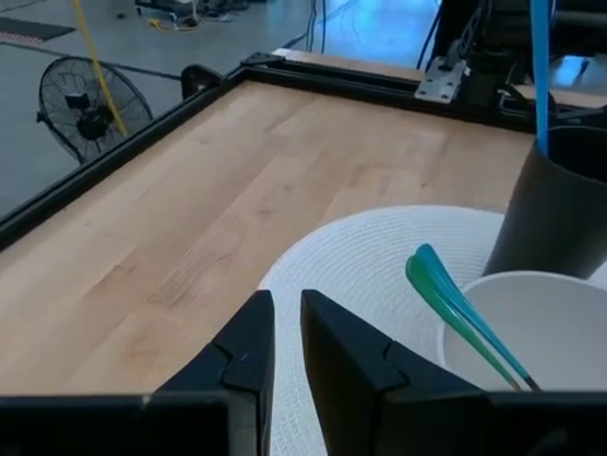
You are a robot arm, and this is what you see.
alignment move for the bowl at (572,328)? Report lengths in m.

right: 0.195 metres, then down: 0.088 metres

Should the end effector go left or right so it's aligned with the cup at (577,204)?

right

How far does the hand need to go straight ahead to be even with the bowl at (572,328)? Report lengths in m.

0.123 metres

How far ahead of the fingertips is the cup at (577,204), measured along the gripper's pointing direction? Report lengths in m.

0.139 metres

